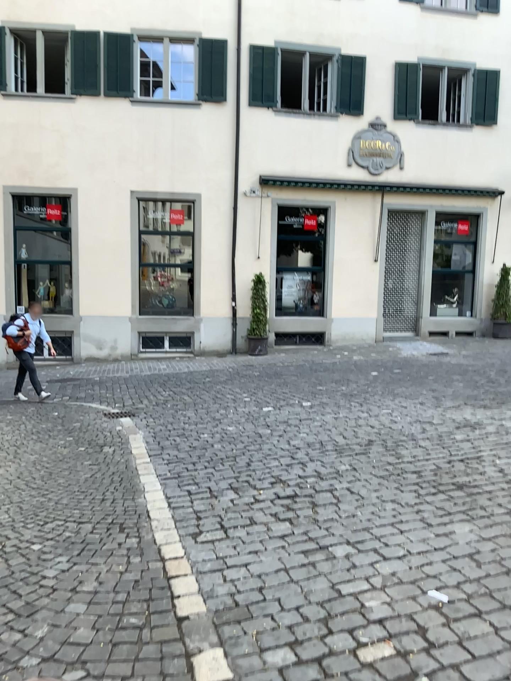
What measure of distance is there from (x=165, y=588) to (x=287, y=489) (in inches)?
62.1

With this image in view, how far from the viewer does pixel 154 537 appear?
3408 millimetres

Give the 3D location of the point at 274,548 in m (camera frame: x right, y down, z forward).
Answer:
(0.10, 1.19, 3.21)

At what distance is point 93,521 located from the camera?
3686 mm

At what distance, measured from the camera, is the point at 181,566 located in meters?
3.01

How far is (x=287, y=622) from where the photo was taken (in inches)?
96.7

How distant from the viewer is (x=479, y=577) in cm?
276

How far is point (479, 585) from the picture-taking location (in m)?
2.69

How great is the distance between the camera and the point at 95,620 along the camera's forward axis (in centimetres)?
250

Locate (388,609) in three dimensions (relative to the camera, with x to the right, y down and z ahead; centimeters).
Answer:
(59, 121, 253)

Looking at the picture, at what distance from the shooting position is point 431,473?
4418 mm

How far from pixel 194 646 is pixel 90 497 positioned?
81.9 inches

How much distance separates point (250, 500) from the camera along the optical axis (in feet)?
13.2

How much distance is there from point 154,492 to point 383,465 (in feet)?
6.10

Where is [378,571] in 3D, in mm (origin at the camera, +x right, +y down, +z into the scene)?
(613, 1179, 2863)
